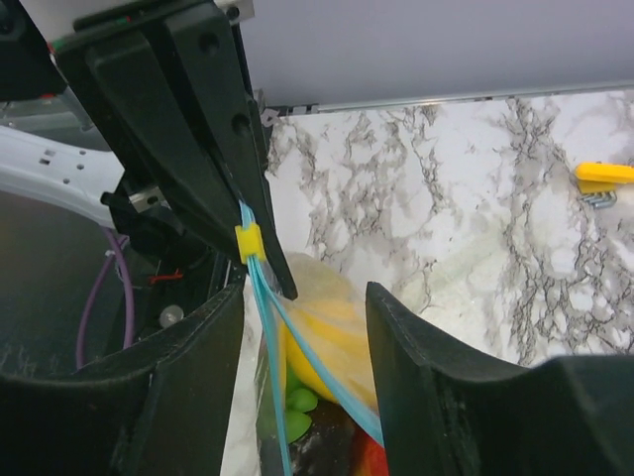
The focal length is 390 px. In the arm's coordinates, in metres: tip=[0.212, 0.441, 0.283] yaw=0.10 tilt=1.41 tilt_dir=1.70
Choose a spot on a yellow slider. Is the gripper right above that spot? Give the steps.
Yellow slider: at (592, 173)
Where the gripper would land: (354, 400)
Offset right in the picture ≈ 0.276 m
Offset up in the picture ≈ 0.218 m
Picture right, in the arm's axes = (cos(yaw), sin(yaw)) = (cos(0.10), sin(0.10)) = (0.995, 0.100)
Picture up, in the arm's axes = (-sin(yaw), cos(yaw)) = (-0.100, 0.995)
Move = offset right × picture right + offset up × picture up = 0.276 × (0.995, 0.100) + 0.218 × (-0.100, 0.995) = (0.253, 0.245) m
New position = tip + move = (0.212, 0.441) + (0.253, 0.245) = (0.465, 0.686) m
Distance to move = √(0.253² + 0.245²) = 0.352 m
Lined up (within 0.02 m)? 0.352 ≥ 0.02, so no
